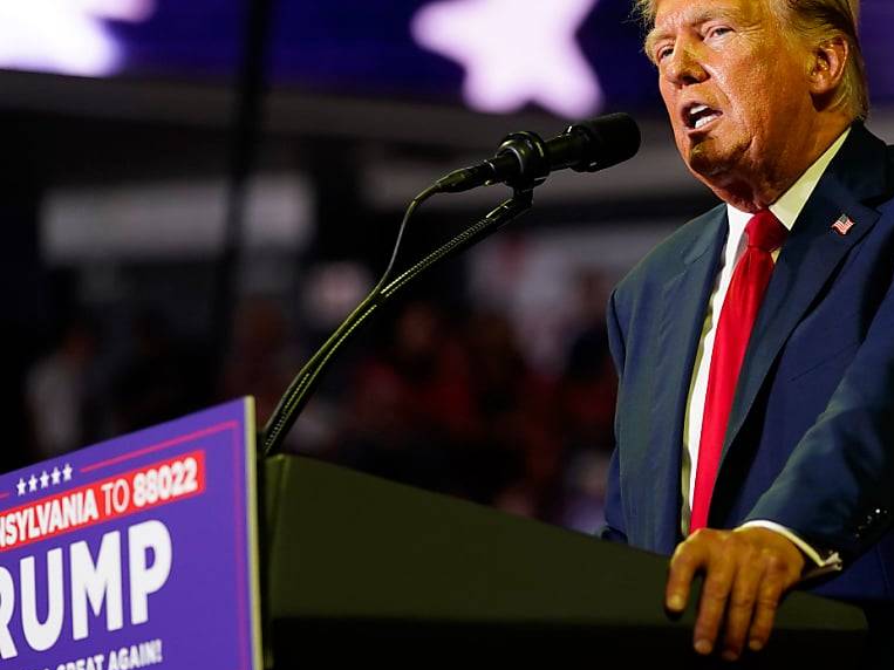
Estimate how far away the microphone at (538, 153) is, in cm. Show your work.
Edge pixels: (437, 183), (641, 140)
Physical span parallel to the image plane ≈ 19.6 cm
Span in pixels = √((641 − 437)² + (183 − 140)²) = 208 px
Focal length ≈ 7140 px
Depth = focal length × physical span / span in pixels = 7140 × 19.6 / 208 = 672.8 cm
